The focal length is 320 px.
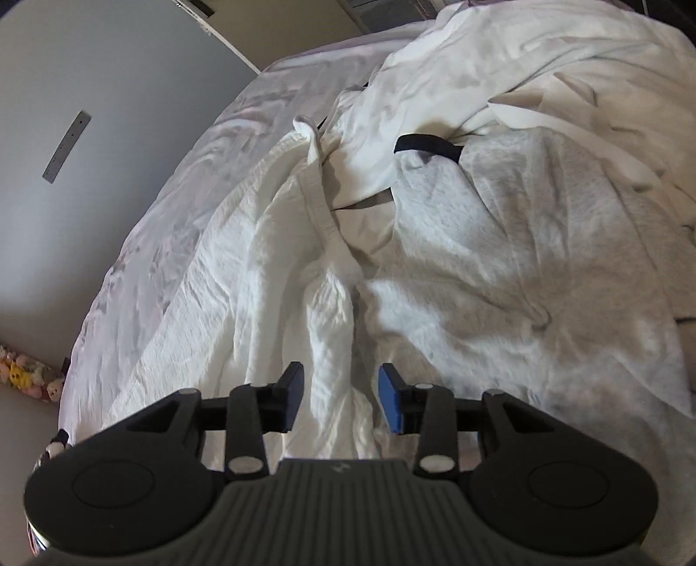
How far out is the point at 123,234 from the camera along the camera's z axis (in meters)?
1.567

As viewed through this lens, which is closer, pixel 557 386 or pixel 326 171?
pixel 557 386

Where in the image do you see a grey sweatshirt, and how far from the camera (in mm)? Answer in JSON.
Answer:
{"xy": [522, 261], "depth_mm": 141}

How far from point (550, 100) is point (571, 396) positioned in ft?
0.500

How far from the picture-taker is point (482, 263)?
0.541ft

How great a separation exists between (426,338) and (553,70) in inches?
7.22

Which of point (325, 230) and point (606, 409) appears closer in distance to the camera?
point (606, 409)

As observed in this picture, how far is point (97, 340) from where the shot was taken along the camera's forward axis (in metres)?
0.758

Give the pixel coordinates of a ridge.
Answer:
[335, 331]

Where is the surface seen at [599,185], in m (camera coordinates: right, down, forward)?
(0.116, -0.049, 0.108)

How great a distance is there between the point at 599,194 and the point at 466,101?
10.5 centimetres

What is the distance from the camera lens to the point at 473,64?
0.535ft

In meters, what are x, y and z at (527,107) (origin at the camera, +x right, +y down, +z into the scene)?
(0.097, -0.098, 0.132)

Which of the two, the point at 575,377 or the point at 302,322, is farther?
the point at 302,322

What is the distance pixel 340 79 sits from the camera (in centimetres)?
47.9

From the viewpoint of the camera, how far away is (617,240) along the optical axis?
0.103m

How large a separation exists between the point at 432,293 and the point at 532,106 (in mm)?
124

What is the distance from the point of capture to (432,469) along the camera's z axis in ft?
0.180

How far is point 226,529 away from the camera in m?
0.038
